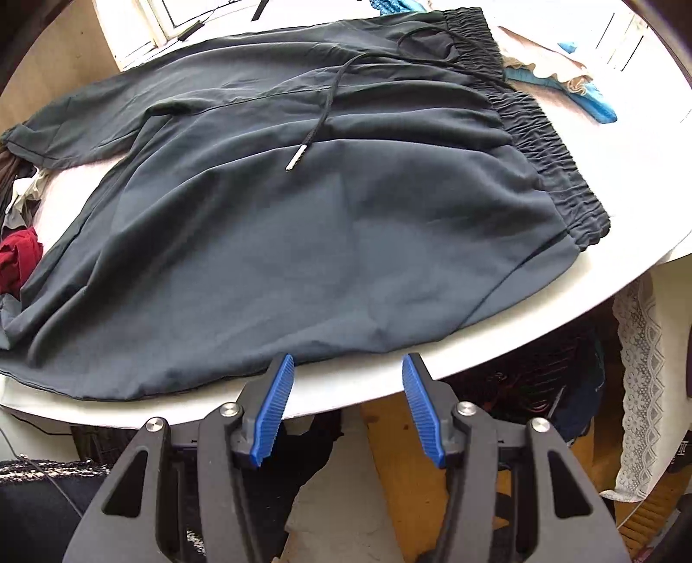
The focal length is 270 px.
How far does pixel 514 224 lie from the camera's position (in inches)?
6.38

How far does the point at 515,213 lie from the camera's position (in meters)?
0.16

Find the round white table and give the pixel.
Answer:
(649, 143)

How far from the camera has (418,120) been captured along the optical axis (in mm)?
170

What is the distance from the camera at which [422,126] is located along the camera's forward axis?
0.559 ft

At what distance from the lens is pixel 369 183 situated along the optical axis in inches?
6.58

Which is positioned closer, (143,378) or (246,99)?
(143,378)

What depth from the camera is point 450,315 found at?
155 millimetres

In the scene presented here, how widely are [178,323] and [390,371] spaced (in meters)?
0.14

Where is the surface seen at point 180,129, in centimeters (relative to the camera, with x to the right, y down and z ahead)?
(-16.5, -15.8, 19.3)

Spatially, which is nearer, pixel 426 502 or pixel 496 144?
pixel 496 144

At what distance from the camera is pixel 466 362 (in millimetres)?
158

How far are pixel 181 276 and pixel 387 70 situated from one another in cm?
24.8

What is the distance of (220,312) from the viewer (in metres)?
0.15

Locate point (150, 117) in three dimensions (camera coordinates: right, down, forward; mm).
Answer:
(-218, -190, 191)

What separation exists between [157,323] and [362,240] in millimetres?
154

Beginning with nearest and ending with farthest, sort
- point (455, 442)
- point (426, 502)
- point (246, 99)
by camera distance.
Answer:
point (455, 442), point (246, 99), point (426, 502)

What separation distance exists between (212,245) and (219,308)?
4.4 cm
